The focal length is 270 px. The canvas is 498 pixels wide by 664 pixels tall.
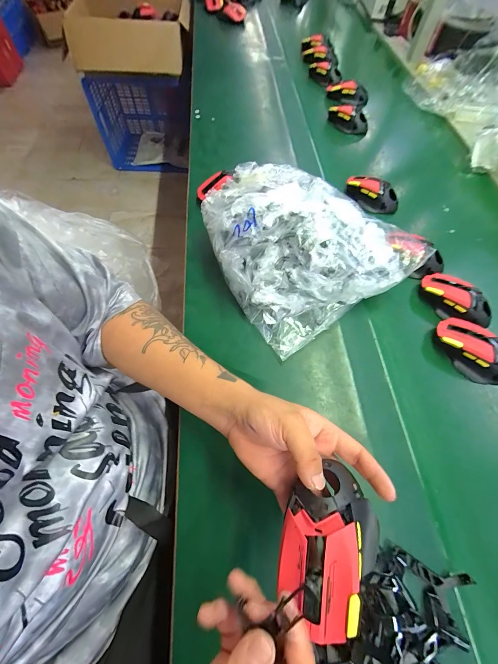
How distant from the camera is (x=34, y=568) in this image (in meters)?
0.208

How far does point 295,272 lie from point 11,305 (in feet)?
1.095

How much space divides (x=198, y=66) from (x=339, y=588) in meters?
1.418

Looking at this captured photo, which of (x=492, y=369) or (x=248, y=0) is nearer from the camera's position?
(x=492, y=369)

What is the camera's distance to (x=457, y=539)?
34.4 cm

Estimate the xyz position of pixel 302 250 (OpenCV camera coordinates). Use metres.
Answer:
(0.081, -0.123, 0.411)

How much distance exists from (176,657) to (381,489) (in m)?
0.279

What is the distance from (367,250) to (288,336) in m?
0.179

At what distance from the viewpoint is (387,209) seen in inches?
21.68

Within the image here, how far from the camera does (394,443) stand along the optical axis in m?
0.380

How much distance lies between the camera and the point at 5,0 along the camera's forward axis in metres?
1.617

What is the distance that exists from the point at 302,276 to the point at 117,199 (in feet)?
5.305

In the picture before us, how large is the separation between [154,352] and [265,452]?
0.567 ft

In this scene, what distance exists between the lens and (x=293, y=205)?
40.9 centimetres

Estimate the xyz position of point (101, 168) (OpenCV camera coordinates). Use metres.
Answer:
(-0.904, -0.998, 1.668)

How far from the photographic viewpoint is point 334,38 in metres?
1.061

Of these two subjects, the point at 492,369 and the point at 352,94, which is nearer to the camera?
the point at 492,369

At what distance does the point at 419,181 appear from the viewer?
33.28 inches

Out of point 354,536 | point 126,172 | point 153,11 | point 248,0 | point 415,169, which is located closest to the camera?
point 354,536

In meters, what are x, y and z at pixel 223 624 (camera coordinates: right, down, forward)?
(-0.021, 0.235, 0.218)

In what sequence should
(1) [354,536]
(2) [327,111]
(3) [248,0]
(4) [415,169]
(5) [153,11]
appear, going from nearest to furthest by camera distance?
1. (1) [354,536]
2. (2) [327,111]
3. (4) [415,169]
4. (3) [248,0]
5. (5) [153,11]

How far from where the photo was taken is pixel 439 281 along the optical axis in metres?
0.449

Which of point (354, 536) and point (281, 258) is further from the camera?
point (281, 258)
